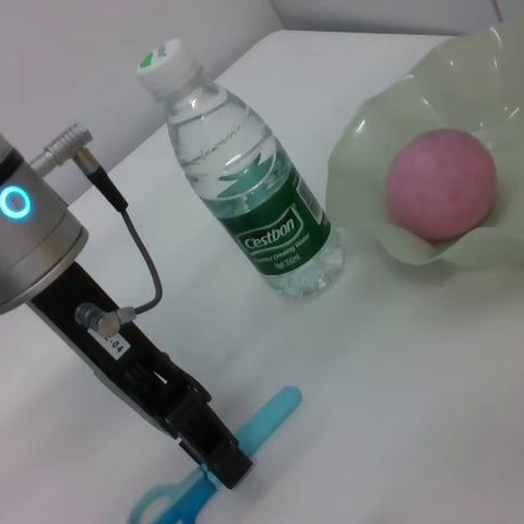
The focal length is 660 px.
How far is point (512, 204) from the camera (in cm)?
39.9
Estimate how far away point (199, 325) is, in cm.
48.1
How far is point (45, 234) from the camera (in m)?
0.272
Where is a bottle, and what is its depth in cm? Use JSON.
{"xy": [254, 185], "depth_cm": 38.1}
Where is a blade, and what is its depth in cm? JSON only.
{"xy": [268, 413], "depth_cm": 37.8}
